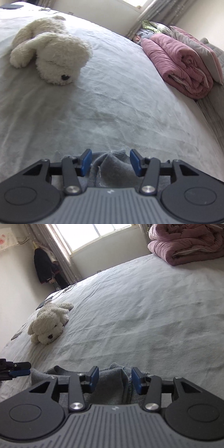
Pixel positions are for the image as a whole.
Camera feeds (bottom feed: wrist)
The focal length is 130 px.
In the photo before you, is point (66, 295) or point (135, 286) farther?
point (66, 295)

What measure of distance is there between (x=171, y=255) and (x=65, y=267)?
2227mm

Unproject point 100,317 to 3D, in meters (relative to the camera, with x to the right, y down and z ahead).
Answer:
(-0.041, -0.062, 0.433)

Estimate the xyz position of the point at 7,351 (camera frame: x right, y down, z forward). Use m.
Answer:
(-0.856, 0.122, 0.783)

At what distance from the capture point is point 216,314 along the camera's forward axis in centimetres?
21.3

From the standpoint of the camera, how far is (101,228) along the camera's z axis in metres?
1.75

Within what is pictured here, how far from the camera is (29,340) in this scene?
63.6 cm

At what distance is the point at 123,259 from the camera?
6.620 feet

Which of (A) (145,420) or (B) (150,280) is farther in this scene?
(B) (150,280)

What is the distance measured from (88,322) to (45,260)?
7.656ft

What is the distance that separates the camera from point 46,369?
348 millimetres

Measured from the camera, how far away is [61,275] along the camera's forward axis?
7.470 feet

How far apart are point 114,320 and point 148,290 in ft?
0.60

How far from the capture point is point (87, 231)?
183.2cm

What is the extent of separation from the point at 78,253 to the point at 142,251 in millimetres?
1227

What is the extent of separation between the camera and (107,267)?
219.4cm

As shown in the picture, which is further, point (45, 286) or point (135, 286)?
point (45, 286)
